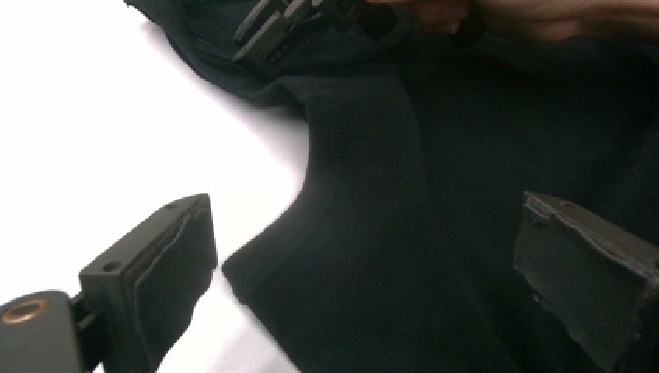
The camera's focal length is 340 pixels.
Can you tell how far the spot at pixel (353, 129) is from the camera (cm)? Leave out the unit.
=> 16
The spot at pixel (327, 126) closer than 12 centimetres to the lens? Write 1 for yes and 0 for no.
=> 0
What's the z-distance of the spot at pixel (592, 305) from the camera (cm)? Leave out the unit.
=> 7
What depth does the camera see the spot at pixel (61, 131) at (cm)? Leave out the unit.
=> 18
